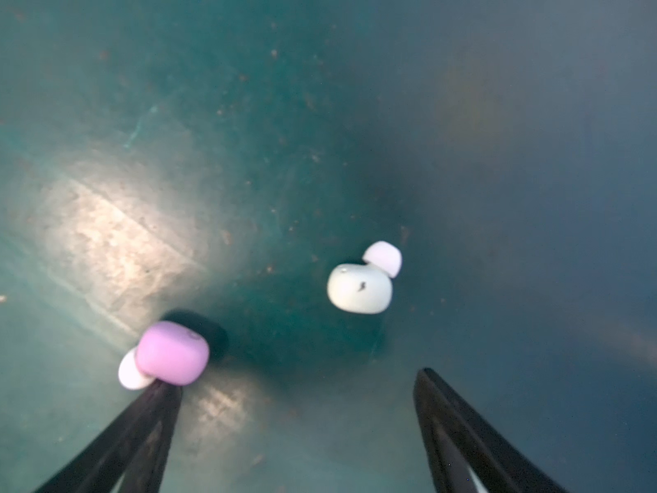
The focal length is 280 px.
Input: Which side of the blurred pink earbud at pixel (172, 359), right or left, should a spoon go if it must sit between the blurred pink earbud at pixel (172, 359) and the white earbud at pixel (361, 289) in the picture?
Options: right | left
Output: right
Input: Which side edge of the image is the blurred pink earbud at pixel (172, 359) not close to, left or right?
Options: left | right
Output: right
